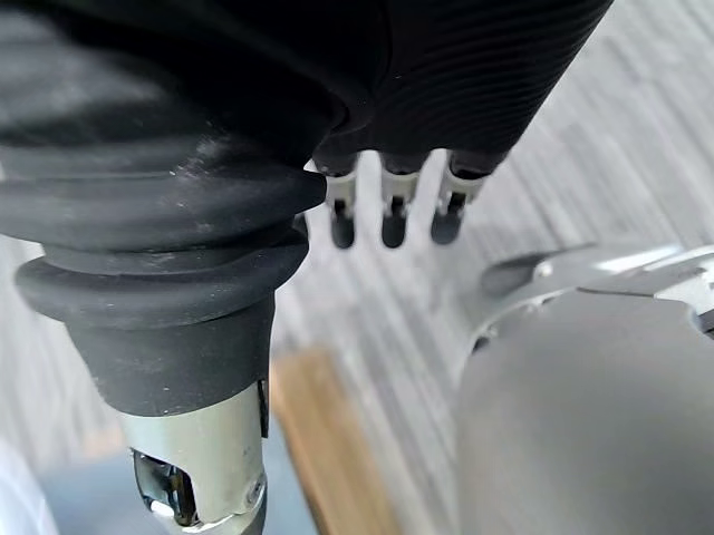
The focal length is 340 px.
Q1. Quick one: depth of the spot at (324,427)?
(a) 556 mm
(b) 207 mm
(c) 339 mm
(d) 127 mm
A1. a

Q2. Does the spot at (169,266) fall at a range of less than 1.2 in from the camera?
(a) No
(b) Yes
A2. a

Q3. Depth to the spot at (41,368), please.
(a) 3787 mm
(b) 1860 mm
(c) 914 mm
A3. c

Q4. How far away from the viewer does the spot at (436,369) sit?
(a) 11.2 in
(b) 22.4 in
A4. b

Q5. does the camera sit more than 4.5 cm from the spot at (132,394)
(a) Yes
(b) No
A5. a

